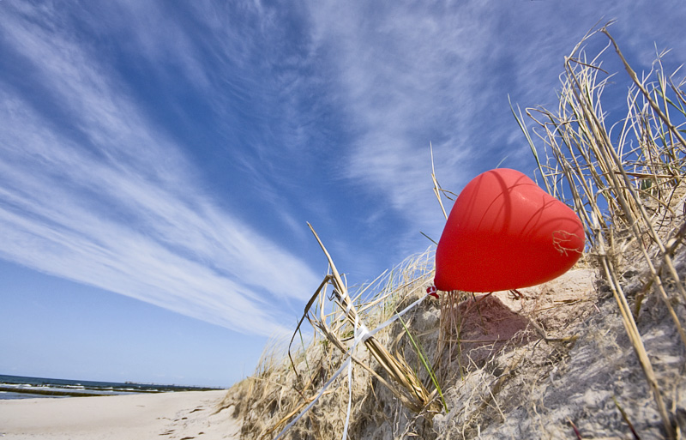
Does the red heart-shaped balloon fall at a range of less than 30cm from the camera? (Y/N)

N

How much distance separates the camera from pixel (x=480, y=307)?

approximately 93.1cm

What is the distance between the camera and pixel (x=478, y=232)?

approximately 76.3cm

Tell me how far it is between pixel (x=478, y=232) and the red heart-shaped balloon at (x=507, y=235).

approximately 4.8cm

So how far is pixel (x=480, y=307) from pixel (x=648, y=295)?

approximately 40.7cm

